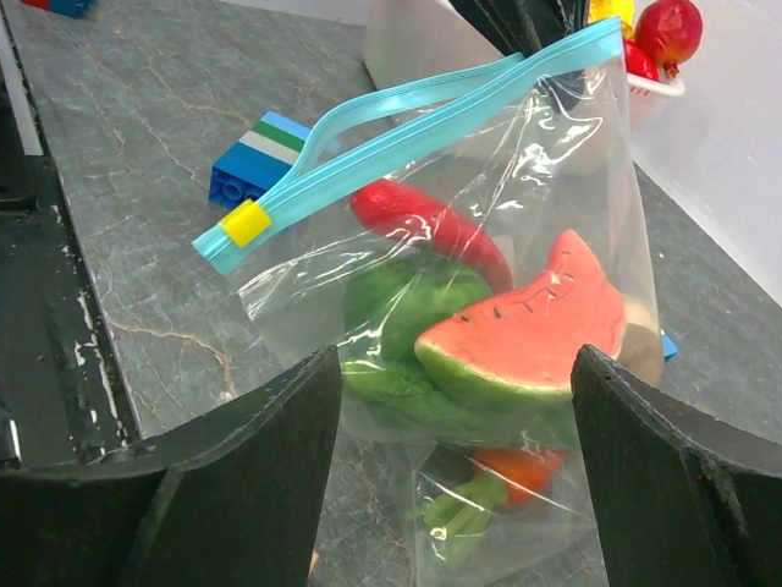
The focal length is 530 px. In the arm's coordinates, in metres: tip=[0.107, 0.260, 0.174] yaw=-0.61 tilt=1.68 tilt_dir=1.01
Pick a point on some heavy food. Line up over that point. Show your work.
Heavy food: pixel (534, 323)
Going straight down, the gripper lands at: (317, 556)
Error right in the picture: about 0.058 m
Error up in the picture: about 0.070 m
Picture right, in the arm's axes = (cos(yaw), sin(yaw)) = (cos(-0.61), sin(-0.61)) = (0.820, -0.573)
Picture up, in the arm's axes = (-sin(yaw), cos(yaw)) = (0.573, 0.820)
Move = error right * picture right + error up * picture up = 0.058 * (0.820, -0.573) + 0.070 * (0.573, 0.820) = (0.088, 0.024) m
Target = tip + move = (0.107, 0.260) + (0.088, 0.024) = (0.195, 0.284) m
Length of the move = sqrt(0.088^2 + 0.024^2) = 0.091 m
Lined up already (within 0.02 m)? 0.091 >= 0.02, so no
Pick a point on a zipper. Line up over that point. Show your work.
Zipper: pixel (435, 136)
Going straight down, the gripper lands at: (317, 556)
Error right in the picture: about -0.018 m (measured parallel to the ground, though from here the point appears right of the landing spot)
Error up in the picture: about 0.076 m
Picture right, in the arm's axes = (cos(yaw), sin(yaw)) = (cos(-0.61), sin(-0.61)) = (0.820, -0.573)
Picture up, in the arm's axes = (-sin(yaw), cos(yaw)) = (0.573, 0.820)
Move = error right * picture right + error up * picture up = -0.018 * (0.820, -0.573) + 0.076 * (0.573, 0.820) = (0.029, 0.073) m
Target = tip + move = (0.107, 0.260) + (0.029, 0.073) = (0.136, 0.333) m
Length of the move = sqrt(0.029^2 + 0.073^2) = 0.079 m
Lined up already (within 0.02 m)? 0.079 >= 0.02, so no
